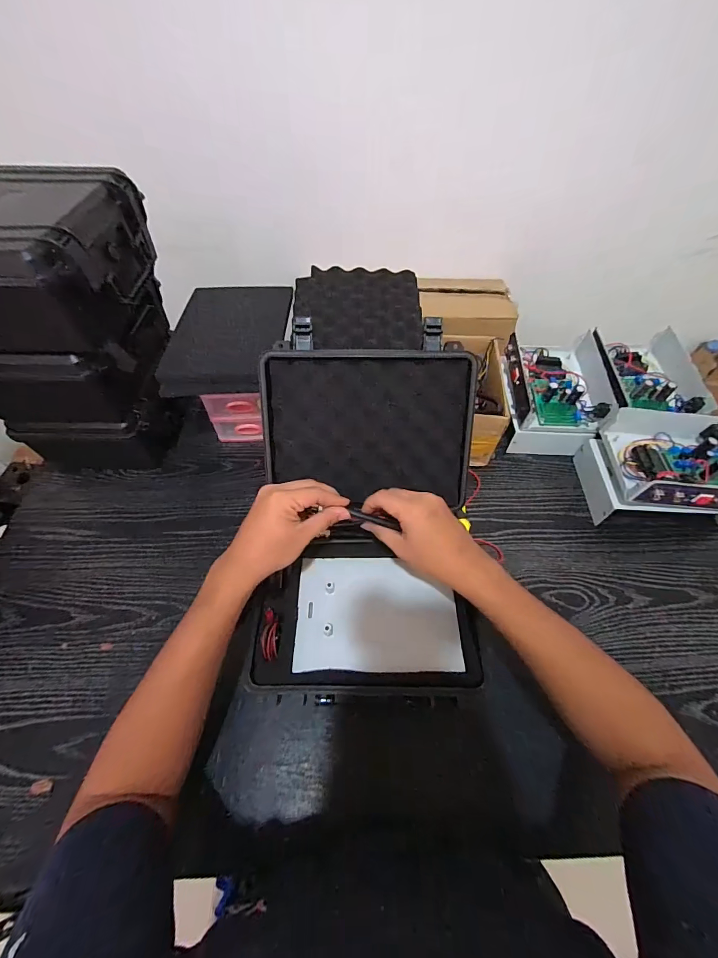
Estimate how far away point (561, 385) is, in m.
0.66
